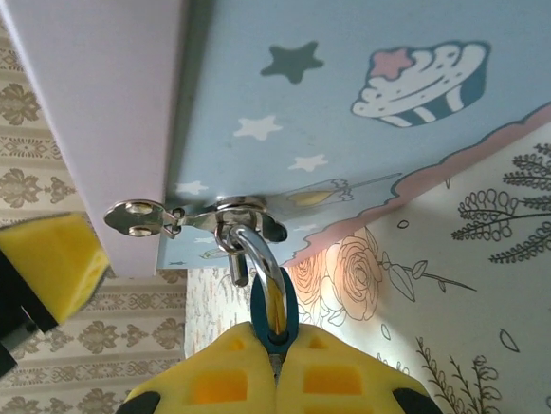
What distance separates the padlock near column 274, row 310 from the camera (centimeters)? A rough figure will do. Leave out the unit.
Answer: 9
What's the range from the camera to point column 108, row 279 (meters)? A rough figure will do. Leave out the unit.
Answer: 0.69
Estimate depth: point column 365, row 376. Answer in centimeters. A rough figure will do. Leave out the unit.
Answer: 7
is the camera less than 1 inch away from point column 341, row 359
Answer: no
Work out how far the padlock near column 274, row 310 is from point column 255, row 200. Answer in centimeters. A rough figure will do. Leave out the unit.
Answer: 3
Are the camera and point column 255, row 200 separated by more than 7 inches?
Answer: no
